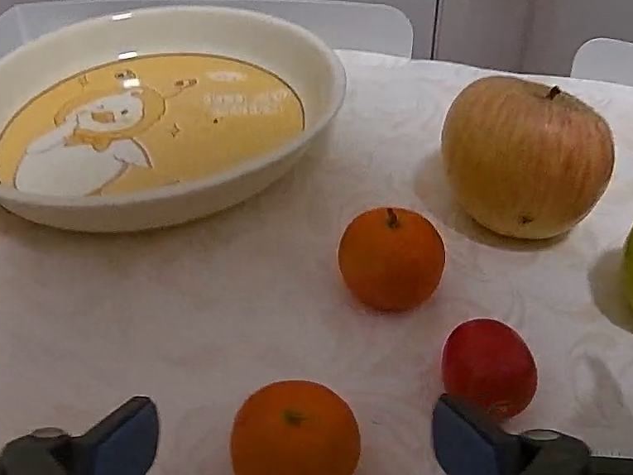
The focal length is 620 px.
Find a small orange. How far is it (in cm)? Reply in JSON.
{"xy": [294, 443], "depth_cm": 15.6}
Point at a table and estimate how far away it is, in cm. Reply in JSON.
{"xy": [139, 322], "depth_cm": 22.2}
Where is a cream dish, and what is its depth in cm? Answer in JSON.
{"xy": [139, 203], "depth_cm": 21.7}
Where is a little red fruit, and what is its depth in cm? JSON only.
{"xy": [488, 367], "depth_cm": 17.9}
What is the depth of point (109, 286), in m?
0.234
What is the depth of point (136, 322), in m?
0.222
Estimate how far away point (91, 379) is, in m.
0.203
